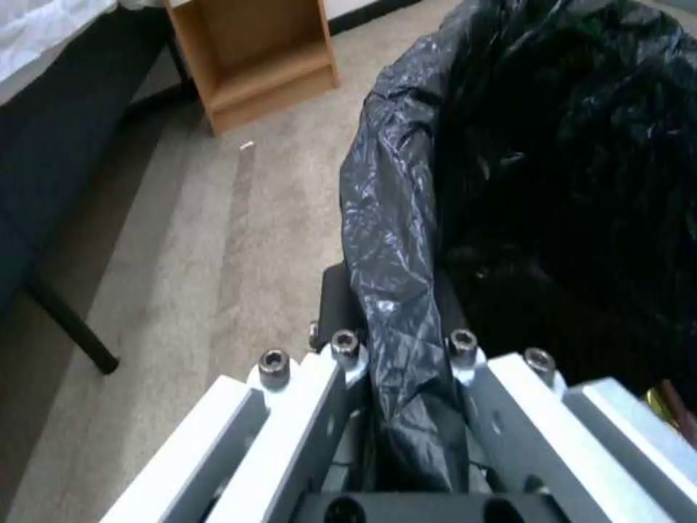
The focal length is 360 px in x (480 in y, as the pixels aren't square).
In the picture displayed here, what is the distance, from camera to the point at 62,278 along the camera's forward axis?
818mm

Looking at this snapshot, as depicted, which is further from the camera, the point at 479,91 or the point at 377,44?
the point at 377,44

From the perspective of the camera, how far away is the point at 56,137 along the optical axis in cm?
57.6

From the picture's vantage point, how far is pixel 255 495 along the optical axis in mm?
61

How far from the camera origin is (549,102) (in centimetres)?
17.3

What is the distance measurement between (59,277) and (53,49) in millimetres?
427

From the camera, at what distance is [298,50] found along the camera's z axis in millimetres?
1155

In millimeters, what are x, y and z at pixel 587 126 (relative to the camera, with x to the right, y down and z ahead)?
(121, -50, 176)

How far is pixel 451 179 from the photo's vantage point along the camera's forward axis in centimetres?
17.2

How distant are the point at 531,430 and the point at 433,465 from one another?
0.075ft

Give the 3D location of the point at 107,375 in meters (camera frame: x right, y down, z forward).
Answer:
(-0.411, 0.151, 0.606)

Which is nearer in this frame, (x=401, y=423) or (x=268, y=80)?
(x=401, y=423)

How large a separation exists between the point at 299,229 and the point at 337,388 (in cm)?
64.1

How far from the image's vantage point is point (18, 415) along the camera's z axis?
23.55 inches

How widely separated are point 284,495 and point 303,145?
2.962 ft

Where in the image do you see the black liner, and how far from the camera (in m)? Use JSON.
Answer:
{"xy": [406, 240], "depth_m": 0.104}

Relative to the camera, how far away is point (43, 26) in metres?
0.547

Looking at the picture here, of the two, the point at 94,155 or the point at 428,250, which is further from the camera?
the point at 94,155
